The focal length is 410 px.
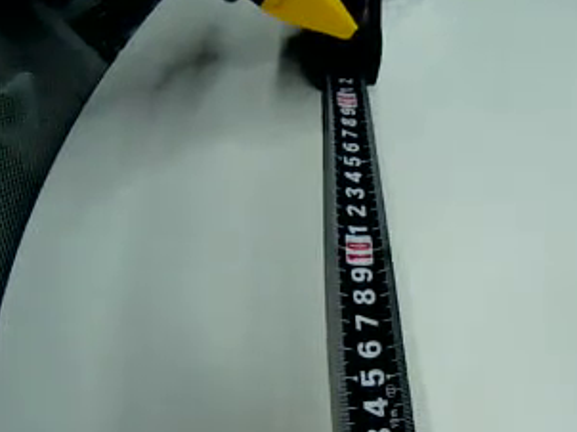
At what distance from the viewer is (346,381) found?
12.0cm

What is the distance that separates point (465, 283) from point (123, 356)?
5.89 inches

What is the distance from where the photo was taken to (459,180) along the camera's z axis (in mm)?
181

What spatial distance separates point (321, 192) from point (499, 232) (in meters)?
0.083

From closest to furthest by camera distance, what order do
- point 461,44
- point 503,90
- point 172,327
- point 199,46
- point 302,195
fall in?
point 172,327 < point 302,195 < point 503,90 < point 461,44 < point 199,46

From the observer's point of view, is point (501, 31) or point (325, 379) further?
point (501, 31)

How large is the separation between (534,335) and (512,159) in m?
0.096

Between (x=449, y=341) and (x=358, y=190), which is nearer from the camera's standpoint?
(x=449, y=341)

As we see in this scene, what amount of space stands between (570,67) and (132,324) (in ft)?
1.047

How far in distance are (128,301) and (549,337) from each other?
184mm

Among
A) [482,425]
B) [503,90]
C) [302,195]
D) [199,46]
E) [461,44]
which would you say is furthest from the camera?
[199,46]

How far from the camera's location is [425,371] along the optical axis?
0.131 meters

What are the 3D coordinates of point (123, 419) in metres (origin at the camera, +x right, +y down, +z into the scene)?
(-0.073, 0.079, 0.145)

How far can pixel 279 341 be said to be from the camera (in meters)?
0.151

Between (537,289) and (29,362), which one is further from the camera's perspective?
(29,362)

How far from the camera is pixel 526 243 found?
154 mm

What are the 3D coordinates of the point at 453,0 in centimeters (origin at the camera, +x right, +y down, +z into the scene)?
(13.3, -20.3, 31.1)

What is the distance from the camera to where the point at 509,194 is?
6.74 inches

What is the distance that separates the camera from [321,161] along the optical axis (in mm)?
204

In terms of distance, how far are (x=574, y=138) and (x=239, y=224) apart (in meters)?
0.188

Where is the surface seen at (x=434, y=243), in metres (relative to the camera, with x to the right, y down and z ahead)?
(0.061, 0.011, 0.162)

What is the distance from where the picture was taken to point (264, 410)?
13.6 centimetres

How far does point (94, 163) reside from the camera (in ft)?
0.830
